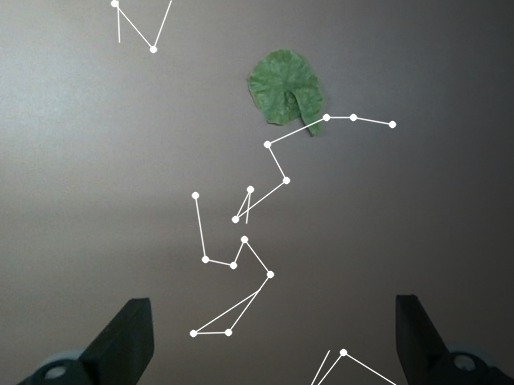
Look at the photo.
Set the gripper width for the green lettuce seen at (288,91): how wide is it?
10.2 centimetres

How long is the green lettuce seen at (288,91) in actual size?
14.6 centimetres

